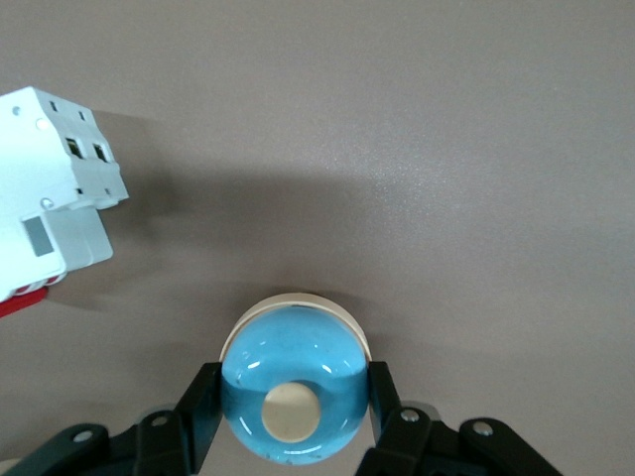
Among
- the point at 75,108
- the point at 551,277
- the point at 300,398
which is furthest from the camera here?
the point at 551,277

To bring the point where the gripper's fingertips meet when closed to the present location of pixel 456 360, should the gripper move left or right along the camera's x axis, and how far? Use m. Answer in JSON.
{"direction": "right", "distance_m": 0.077}

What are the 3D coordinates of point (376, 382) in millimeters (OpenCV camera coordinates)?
(20, 51, 137)

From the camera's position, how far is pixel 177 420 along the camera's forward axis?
11.3cm

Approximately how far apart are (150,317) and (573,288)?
0.200m

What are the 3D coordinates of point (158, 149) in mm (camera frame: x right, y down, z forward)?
(-72, -40, 171)

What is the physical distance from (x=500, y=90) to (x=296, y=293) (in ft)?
0.418

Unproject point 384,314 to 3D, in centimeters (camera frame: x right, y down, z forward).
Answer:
(3.0, 3.5, 18.0)

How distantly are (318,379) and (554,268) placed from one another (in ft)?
0.408

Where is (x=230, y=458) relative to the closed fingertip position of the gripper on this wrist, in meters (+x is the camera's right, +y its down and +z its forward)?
(-0.033, 0.049, 0.025)

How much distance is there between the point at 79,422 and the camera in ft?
0.609

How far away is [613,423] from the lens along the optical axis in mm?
187

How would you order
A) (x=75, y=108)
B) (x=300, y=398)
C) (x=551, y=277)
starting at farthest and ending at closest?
(x=551, y=277) > (x=75, y=108) > (x=300, y=398)

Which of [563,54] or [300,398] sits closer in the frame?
[300,398]

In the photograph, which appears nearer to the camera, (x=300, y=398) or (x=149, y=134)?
(x=300, y=398)

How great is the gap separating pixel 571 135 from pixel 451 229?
68 millimetres

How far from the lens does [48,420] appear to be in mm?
185

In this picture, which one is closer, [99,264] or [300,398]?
[300,398]

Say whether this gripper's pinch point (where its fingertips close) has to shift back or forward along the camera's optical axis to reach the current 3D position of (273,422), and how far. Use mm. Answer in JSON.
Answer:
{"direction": "back", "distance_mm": 37}

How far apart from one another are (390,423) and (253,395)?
0.158 ft

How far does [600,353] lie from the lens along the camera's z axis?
183mm

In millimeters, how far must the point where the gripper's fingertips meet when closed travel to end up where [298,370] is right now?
36

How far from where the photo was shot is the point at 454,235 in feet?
0.578

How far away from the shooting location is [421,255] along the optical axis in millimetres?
177

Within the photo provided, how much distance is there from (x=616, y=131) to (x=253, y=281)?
0.584 feet

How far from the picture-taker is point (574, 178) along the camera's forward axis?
6.83 inches

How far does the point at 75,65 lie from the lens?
0.545 ft
